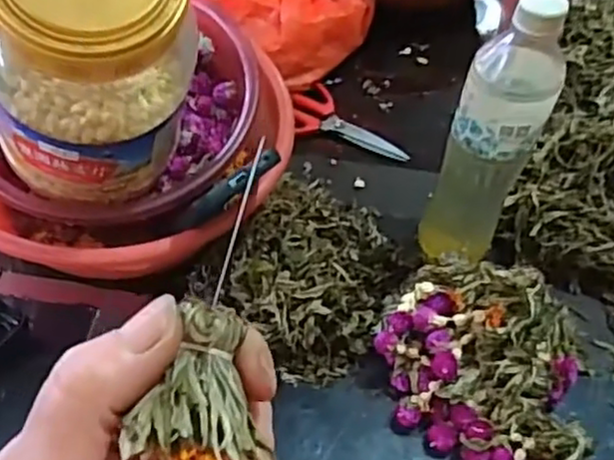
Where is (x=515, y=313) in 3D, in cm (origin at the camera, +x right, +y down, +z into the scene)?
(14.2, 6.0, 49.8)

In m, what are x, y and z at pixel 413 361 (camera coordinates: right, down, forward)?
(0.078, 0.100, 0.522)

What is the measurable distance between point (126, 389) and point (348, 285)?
1.196 ft

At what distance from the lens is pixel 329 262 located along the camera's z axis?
1.760 feet

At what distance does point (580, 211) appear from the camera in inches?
24.27

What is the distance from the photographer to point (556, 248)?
61.8 cm

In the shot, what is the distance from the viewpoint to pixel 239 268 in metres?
0.550

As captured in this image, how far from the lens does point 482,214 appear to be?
0.578m

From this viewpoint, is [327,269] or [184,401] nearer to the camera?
[184,401]

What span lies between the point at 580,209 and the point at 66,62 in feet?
1.426

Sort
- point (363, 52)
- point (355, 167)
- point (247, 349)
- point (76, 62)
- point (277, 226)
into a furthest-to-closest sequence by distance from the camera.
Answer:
point (363, 52) > point (355, 167) > point (277, 226) > point (76, 62) > point (247, 349)

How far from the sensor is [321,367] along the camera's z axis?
20.96 inches

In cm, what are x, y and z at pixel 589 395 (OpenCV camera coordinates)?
(21.3, 12.9, 54.8)

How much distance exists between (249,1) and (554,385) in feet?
1.523

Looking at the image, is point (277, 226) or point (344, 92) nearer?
point (277, 226)

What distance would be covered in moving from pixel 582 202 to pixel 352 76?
285 mm

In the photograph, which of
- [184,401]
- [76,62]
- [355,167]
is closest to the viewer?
[184,401]

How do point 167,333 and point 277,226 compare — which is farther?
point 277,226

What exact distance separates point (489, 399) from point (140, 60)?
329 millimetres

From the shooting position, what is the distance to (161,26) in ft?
1.337

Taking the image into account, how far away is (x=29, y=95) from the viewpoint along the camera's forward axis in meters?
0.453

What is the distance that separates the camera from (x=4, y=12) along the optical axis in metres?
0.384

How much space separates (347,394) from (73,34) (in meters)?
0.319
